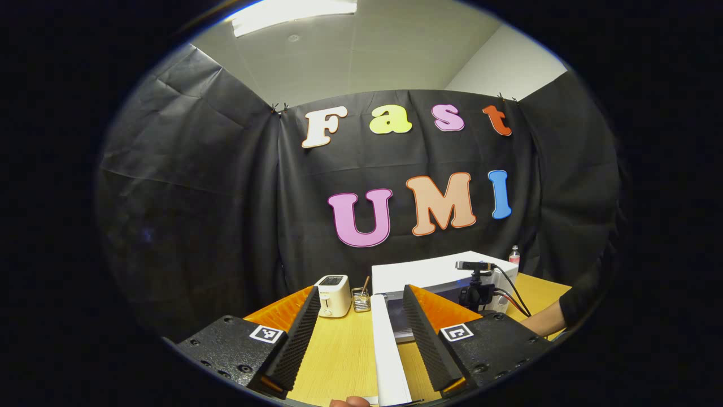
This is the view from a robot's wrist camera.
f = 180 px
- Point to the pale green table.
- pale green table not visible
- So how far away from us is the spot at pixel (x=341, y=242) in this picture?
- 83.0 cm
